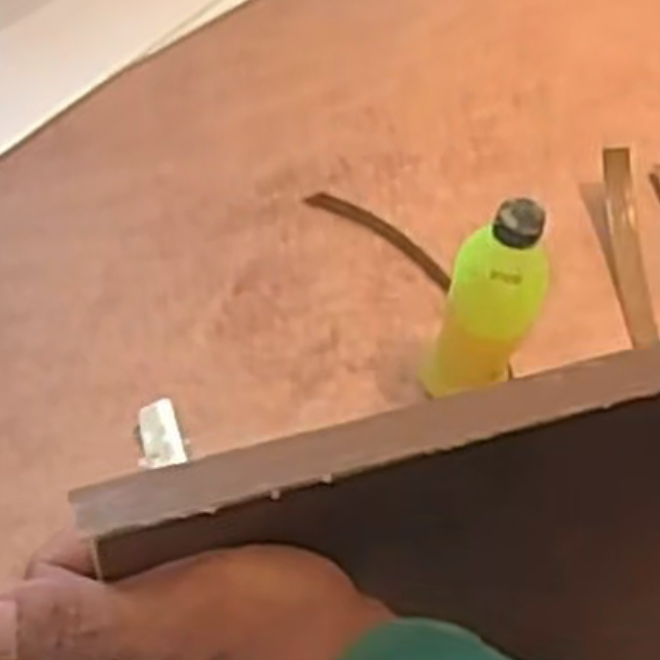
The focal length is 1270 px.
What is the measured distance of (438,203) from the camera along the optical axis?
1.09 metres

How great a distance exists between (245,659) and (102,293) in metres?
0.66

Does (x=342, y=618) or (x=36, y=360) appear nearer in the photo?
(x=342, y=618)

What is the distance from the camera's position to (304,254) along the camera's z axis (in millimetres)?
1034

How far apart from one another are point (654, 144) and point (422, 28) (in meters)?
0.24

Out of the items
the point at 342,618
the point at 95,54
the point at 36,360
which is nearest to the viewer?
the point at 342,618

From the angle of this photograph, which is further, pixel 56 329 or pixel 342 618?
pixel 56 329

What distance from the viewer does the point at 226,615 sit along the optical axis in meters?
0.36

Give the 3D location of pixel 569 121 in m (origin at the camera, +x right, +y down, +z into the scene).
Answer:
(0.214, -0.188, 1.159)

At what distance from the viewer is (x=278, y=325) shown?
39.29 inches

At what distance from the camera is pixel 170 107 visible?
1107 millimetres

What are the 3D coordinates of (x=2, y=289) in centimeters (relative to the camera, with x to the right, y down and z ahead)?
(-26.2, -3.2, 99.5)

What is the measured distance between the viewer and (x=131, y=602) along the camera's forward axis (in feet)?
1.20

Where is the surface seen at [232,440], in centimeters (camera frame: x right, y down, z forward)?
(-7.3, 8.2, 94.5)

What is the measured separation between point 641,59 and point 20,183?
0.59m

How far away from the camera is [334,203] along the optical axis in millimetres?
1054

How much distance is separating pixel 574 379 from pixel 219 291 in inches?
25.36

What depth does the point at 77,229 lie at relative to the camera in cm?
103.1

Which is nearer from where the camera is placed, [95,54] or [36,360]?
[36,360]

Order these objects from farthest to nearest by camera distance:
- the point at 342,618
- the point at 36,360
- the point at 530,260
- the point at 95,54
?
the point at 95,54
the point at 36,360
the point at 530,260
the point at 342,618

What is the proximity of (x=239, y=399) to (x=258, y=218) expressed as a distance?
17.7cm

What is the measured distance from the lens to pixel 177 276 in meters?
1.02

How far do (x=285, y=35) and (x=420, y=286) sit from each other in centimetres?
29.6
